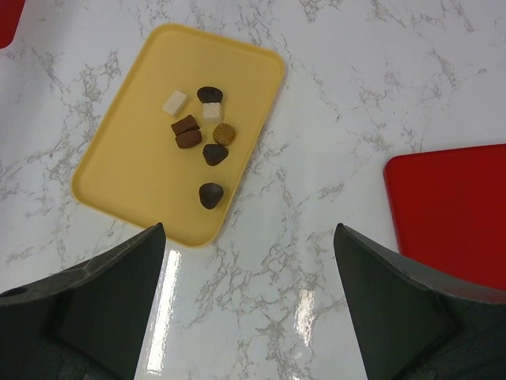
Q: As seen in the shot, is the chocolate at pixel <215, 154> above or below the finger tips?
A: above
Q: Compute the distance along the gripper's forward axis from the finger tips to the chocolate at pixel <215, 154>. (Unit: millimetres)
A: 224 millimetres
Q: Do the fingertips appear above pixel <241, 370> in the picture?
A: yes
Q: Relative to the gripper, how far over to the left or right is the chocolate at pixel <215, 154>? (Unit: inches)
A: left 1.8 inches
